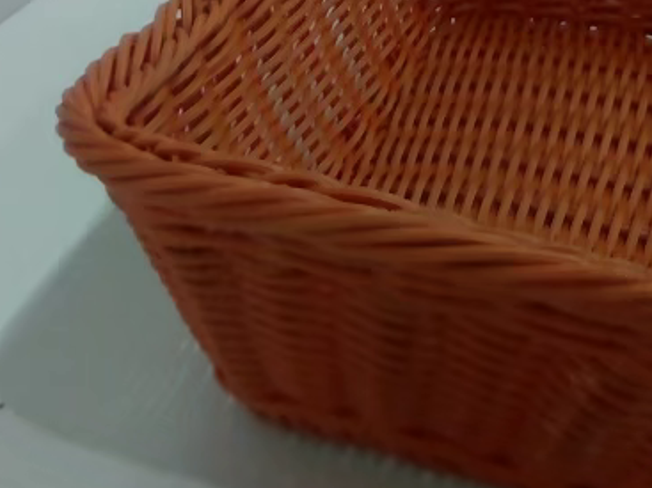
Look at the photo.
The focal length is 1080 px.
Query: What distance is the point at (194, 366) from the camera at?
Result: Roughly 33.6 cm from the viewpoint.
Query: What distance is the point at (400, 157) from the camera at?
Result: Roughly 40.8 cm from the viewpoint.
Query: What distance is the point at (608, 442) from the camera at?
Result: Roughly 25.1 cm from the viewpoint.
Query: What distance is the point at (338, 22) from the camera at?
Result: Roughly 39.6 cm from the viewpoint.
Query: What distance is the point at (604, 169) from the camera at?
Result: Roughly 39.5 cm from the viewpoint.
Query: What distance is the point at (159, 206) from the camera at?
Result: Roughly 23.9 cm from the viewpoint.
